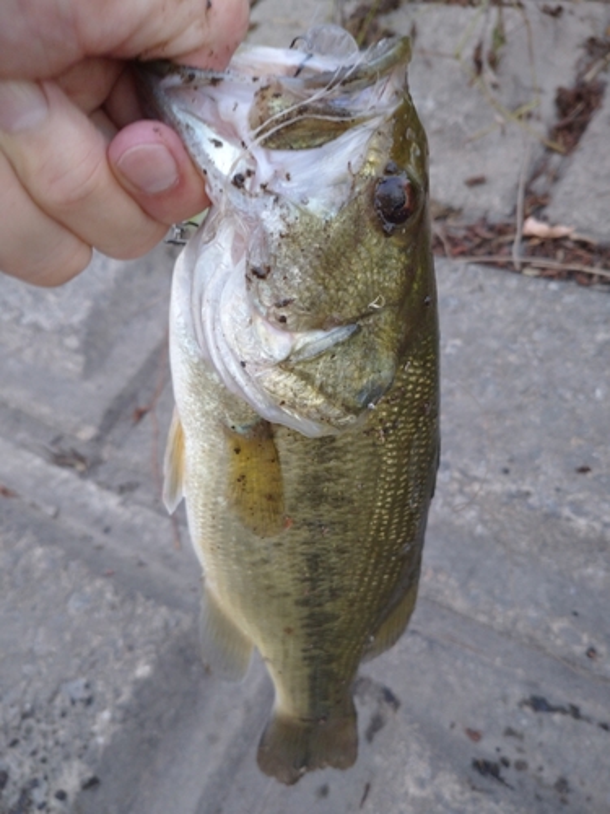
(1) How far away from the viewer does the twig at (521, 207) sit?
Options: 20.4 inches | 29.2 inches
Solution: 29.2 inches
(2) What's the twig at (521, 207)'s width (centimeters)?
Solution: 0.5 centimeters
